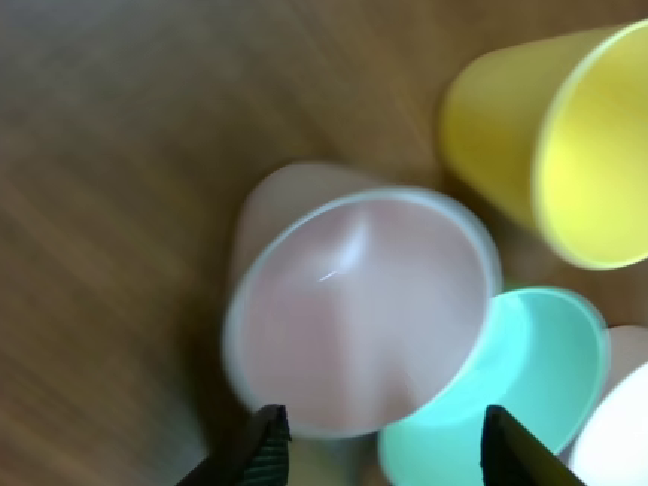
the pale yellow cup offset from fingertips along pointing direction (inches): 5.1
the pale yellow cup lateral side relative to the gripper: right
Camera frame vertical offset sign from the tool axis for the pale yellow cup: up
